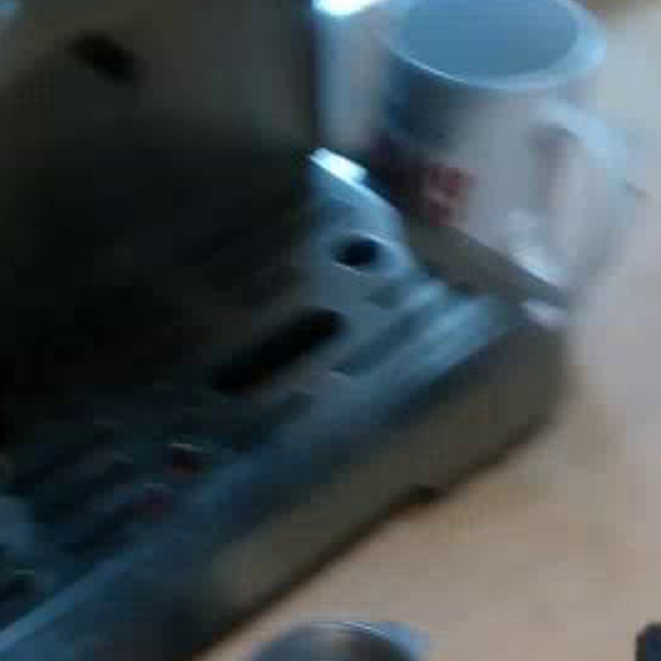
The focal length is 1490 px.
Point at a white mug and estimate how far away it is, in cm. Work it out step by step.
Pixel: (455, 188)
Opposite edges: (381, 121), (625, 156)
Span in the image = √((625 − 381)² + (156 − 121)²) = 246 px
Physical span ≈ 9.4 cm
Depth = focal length × physical span / span in the image = 1490 × 9.4 / 246 = 56.9 cm
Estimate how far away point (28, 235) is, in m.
0.492
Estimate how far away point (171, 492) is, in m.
0.447
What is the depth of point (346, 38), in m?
0.701
